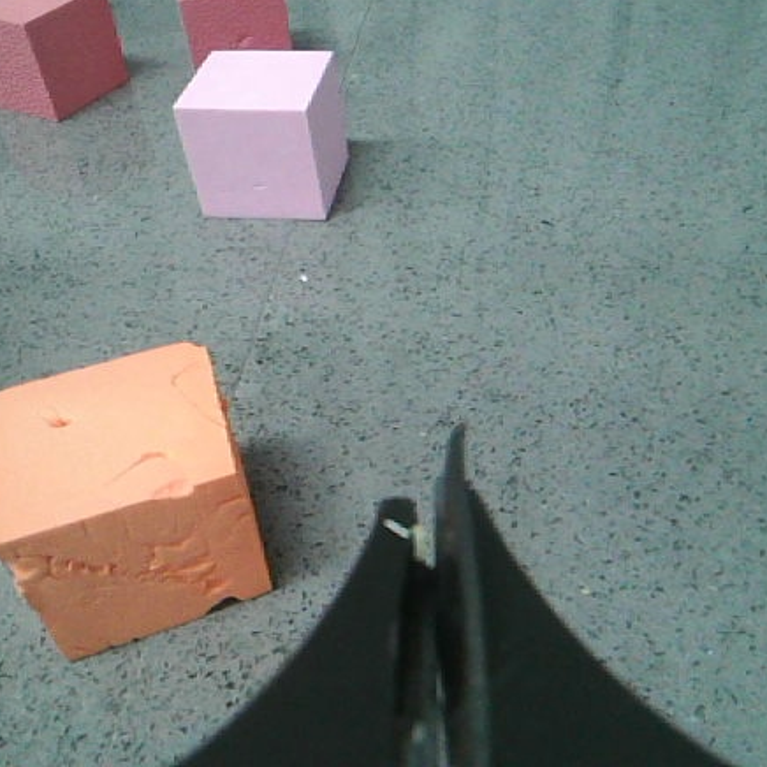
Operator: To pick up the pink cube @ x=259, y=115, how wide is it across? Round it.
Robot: Approx. 0.08 meters
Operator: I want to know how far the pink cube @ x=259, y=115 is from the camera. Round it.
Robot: Approx. 0.39 meters
